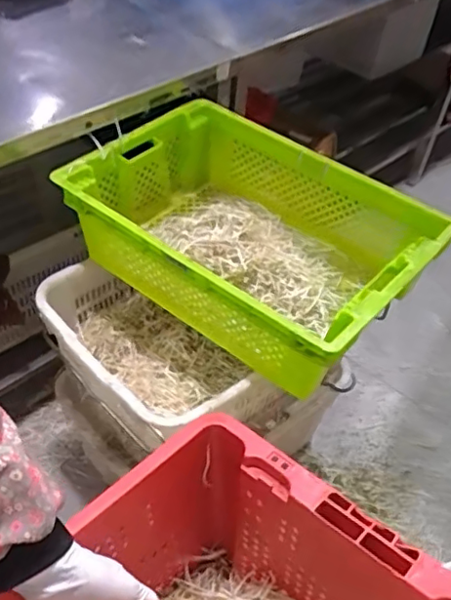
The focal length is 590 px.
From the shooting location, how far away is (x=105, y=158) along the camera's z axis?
1.151 meters

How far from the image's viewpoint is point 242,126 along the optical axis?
126.0 centimetres

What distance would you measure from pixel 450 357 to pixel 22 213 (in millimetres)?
1411

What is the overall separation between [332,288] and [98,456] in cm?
58.5

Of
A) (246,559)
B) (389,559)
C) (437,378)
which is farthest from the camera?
(437,378)

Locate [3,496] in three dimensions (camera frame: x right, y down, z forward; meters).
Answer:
(-0.158, 0.140, 0.402)

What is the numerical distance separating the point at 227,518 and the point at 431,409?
1.230 meters

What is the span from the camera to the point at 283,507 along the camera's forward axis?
536mm

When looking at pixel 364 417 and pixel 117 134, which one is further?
pixel 364 417

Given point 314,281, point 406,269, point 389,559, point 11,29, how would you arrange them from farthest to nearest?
point 11,29 → point 314,281 → point 406,269 → point 389,559

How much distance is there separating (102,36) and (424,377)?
1298 millimetres

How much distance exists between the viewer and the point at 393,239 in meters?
1.155

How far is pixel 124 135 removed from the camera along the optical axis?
3.929 feet

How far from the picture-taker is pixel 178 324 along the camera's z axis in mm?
1241

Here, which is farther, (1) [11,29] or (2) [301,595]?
(1) [11,29]

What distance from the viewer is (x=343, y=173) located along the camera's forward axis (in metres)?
1.183

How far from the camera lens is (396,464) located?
157.4 centimetres

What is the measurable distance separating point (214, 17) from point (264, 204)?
874 mm

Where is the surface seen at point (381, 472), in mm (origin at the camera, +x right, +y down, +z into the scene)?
(422, 469, 1562)

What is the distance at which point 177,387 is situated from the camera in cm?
110.1

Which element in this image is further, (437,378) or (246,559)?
(437,378)

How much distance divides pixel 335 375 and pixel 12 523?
42.47 inches

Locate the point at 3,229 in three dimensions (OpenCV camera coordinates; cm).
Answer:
(-68.1, -21.0, 183.5)
